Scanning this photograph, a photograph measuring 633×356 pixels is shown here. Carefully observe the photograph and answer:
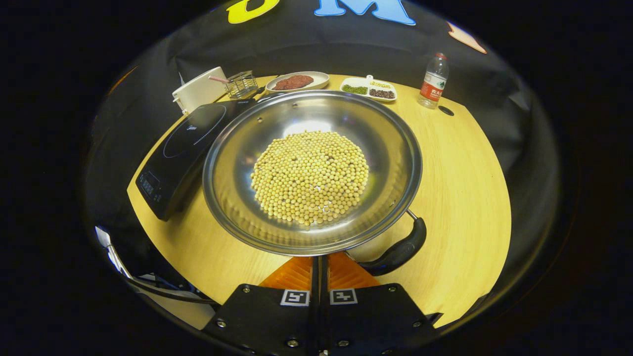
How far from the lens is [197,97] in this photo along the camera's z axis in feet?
1.23

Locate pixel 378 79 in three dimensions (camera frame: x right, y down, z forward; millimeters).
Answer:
(226, -433, 443)

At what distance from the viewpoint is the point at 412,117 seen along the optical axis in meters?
0.30

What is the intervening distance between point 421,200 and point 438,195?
0.125 ft

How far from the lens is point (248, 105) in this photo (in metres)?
0.29

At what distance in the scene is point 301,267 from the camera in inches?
3.98

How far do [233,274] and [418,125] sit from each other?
1.516ft

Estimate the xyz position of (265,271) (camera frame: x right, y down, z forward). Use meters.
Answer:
(-0.065, 0.128, 0.162)

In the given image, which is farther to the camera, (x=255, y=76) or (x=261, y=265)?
(x=255, y=76)

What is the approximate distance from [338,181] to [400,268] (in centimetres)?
15.1

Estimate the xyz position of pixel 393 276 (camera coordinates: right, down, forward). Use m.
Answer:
(0.092, 0.131, 0.143)

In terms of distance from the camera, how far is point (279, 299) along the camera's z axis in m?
0.06

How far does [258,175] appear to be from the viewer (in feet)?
0.69

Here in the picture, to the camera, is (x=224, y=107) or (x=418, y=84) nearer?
(x=224, y=107)

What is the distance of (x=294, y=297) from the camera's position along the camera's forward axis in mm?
60

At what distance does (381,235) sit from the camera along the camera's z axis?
6.83 inches

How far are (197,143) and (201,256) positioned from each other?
238mm

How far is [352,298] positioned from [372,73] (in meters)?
0.66

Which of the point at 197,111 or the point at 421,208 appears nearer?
the point at 421,208

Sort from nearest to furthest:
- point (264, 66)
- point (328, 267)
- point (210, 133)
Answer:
point (328, 267), point (210, 133), point (264, 66)

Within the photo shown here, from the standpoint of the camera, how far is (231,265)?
16.6 cm

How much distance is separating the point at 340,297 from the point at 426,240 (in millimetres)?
168

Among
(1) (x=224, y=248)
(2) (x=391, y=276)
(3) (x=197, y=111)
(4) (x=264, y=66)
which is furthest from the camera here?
(4) (x=264, y=66)
